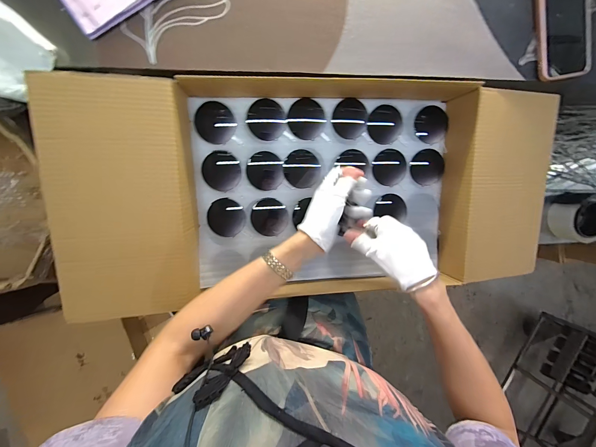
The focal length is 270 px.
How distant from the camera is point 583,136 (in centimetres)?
59.8

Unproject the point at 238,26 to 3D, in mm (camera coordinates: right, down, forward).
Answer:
(-80, -265, 364)

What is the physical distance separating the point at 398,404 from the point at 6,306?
967mm

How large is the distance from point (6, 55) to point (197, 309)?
0.393m

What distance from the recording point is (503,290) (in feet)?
4.833

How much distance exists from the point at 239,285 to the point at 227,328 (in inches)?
2.34

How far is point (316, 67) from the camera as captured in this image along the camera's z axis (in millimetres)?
379

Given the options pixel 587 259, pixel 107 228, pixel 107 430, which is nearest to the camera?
pixel 107 430

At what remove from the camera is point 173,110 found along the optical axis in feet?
1.169

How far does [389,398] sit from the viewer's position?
22.7 cm

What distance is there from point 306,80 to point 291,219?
223mm

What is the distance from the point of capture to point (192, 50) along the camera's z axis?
359 millimetres

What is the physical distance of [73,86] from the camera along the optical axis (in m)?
0.324

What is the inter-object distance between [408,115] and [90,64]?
48.1 cm

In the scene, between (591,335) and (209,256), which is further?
(591,335)

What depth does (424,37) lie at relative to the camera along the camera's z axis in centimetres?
39.9

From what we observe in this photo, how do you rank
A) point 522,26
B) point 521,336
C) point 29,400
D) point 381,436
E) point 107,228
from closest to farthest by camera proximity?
point 381,436 < point 107,228 < point 522,26 < point 29,400 < point 521,336

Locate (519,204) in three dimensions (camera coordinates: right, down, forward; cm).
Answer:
(38.0, -3.3, 46.4)

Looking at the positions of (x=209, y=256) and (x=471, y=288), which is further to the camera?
(x=471, y=288)

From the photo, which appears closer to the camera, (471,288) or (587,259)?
(587,259)

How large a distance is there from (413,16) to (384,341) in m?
1.440

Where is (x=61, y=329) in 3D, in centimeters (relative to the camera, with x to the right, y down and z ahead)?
(-59.6, 26.6, 68.2)

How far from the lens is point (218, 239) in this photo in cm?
47.2
